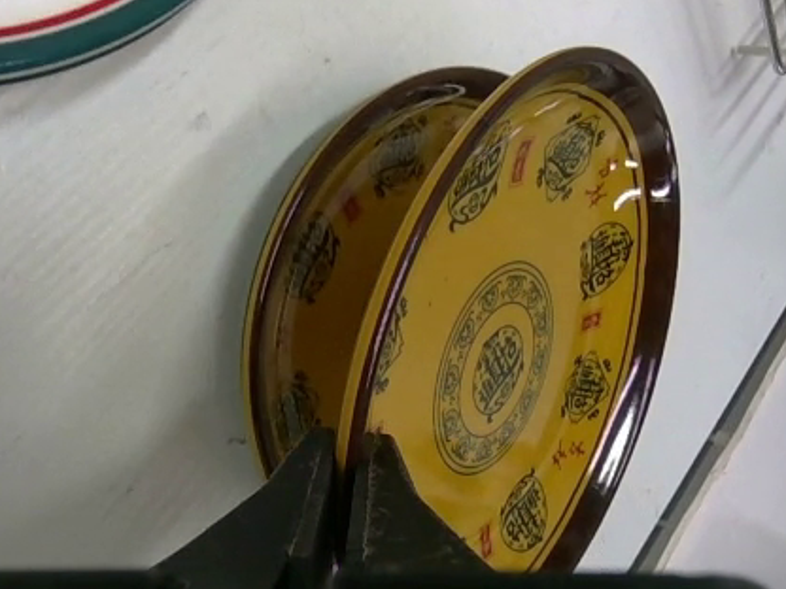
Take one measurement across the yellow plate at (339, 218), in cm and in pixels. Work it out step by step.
True span ≈ 10.3 cm
Opposite edges: (249, 438), (427, 71)
Span in pixels = sqrt((427 - 249)^2 + (438 - 71)^2) = 408 px
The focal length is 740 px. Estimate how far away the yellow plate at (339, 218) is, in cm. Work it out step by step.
Distance from the camera = focal length * true span / span in pixels = 740 * 10.3 / 408 = 18.7 cm
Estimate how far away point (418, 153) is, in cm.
20.3
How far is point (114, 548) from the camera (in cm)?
18.9
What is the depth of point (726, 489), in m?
0.42
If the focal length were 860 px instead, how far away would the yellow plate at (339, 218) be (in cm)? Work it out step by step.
Distance from the camera = focal length * true span / span in pixels = 860 * 10.3 / 408 = 21.7 cm
